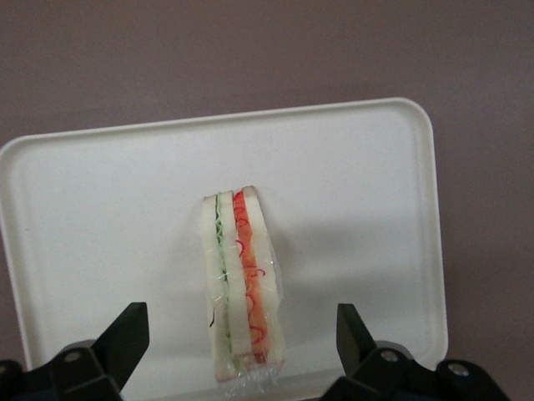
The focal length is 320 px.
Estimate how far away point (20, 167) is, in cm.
26.9
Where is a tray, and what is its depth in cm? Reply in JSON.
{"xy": [109, 210], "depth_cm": 28.0}
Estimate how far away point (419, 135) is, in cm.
29.9
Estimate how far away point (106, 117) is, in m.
0.276
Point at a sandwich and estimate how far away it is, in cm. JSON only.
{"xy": [243, 288], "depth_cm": 22.4}
